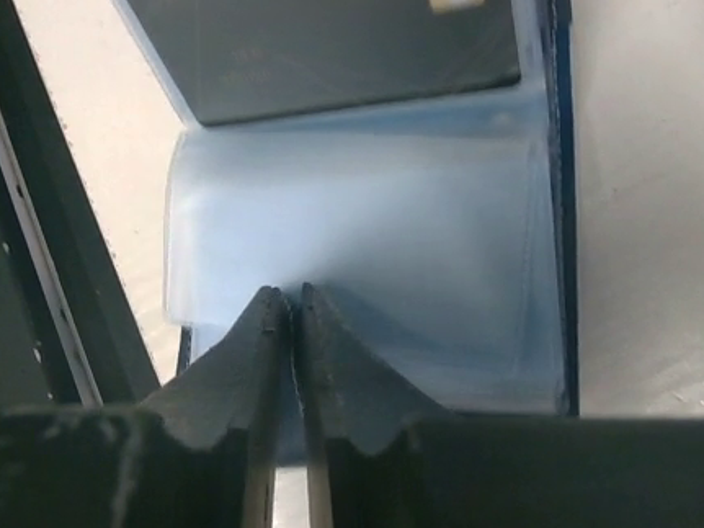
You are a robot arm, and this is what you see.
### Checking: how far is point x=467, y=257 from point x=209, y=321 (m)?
About 0.065 m

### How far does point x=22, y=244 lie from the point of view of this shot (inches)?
About 8.3 in

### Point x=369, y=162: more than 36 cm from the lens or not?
No

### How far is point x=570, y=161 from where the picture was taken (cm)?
About 15.6 cm

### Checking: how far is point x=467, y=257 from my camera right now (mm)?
About 146 mm

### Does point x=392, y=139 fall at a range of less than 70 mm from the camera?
No

